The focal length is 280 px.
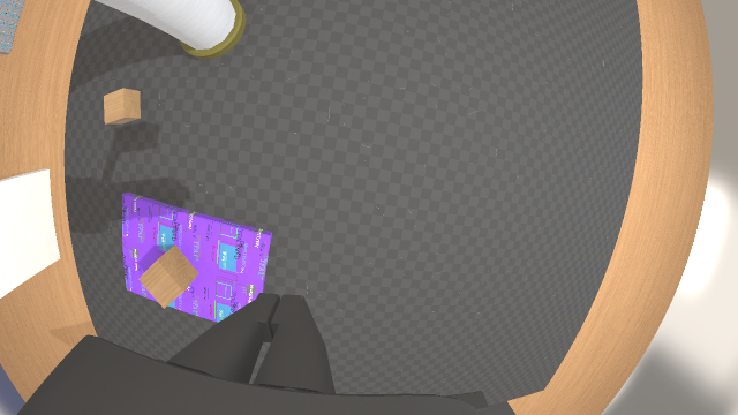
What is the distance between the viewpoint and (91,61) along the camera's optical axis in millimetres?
239

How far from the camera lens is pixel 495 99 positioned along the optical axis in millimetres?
349

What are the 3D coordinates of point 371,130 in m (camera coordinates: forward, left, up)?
(0.337, -0.004, 0.094)

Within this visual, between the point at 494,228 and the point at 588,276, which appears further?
the point at 588,276

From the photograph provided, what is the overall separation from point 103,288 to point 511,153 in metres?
0.72

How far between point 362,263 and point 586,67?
1.696ft

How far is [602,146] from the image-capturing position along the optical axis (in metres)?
0.40

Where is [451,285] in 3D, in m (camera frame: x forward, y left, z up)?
(0.411, -0.127, -0.120)

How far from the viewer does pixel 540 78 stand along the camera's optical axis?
0.35 meters

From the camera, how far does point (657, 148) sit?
126.1cm

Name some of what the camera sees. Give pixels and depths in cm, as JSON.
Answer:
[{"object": "book", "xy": [205, 246], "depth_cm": 32.7}, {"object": "block", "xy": [168, 277], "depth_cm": 27.7}, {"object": "cube", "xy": [121, 106], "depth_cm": 24.1}]

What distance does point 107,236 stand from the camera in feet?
1.02

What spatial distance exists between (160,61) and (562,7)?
25.16 inches

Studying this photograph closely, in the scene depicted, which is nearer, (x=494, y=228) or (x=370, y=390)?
(x=494, y=228)

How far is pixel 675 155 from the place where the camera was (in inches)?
52.26

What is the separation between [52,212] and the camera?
31.75 inches

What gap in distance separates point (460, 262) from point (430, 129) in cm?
20.0

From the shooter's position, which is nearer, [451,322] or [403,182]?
[403,182]
